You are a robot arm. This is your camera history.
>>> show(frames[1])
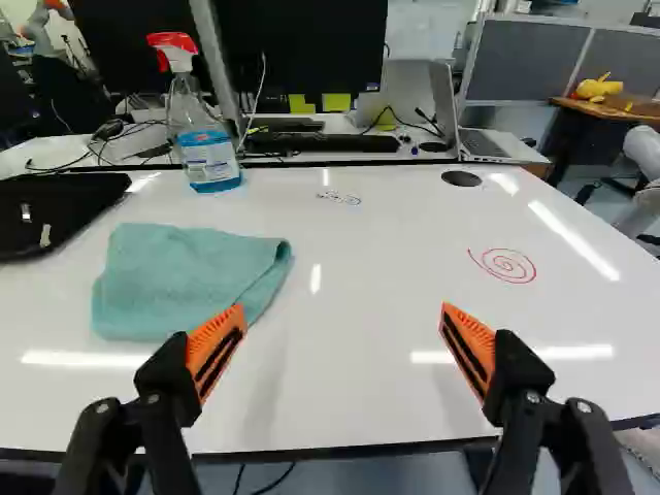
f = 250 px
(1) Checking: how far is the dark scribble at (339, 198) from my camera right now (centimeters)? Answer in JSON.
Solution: {"answer_cm": 50.3}
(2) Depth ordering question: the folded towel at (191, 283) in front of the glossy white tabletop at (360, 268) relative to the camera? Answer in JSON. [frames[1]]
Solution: {"answer": true}
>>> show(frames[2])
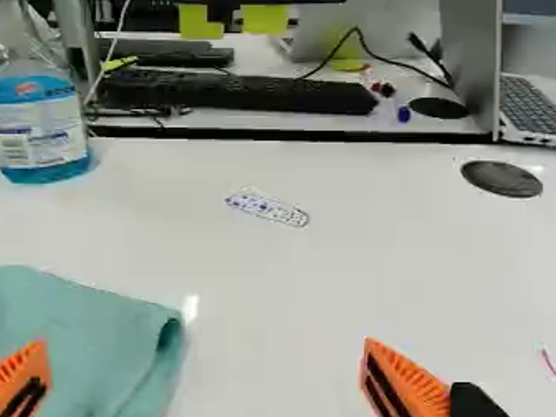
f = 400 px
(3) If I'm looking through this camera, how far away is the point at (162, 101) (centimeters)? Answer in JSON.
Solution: {"answer_cm": 63.6}
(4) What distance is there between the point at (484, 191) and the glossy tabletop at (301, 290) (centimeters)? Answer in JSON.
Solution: {"answer_cm": 30.0}
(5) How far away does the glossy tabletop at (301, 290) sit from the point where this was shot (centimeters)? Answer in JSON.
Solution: {"answer_cm": 33.9}
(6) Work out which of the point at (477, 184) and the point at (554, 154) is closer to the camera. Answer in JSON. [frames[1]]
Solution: {"answer": "point at (477, 184)"}
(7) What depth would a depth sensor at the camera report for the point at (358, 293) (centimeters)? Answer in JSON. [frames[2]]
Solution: {"answer_cm": 34.6}
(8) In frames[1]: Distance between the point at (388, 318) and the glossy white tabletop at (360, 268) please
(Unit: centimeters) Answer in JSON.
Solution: {"answer_cm": 8.7}
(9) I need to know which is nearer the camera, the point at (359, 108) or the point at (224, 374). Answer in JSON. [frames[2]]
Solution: {"answer": "point at (224, 374)"}
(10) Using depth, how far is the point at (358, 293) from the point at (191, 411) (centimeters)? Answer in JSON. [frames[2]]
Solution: {"answer_cm": 17.7}
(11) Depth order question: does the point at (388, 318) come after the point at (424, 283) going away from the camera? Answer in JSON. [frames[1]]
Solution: {"answer": false}
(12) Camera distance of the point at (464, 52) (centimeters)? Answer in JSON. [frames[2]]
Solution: {"answer_cm": 72.2}
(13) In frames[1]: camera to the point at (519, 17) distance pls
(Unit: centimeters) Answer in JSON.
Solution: {"answer_cm": 159.3}
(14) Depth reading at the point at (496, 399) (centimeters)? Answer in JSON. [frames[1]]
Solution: {"answer_cm": 11.5}
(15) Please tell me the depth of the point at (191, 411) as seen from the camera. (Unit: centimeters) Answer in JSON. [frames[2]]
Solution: {"answer_cm": 22.5}
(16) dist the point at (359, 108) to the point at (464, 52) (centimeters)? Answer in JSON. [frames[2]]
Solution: {"answer_cm": 18.8}
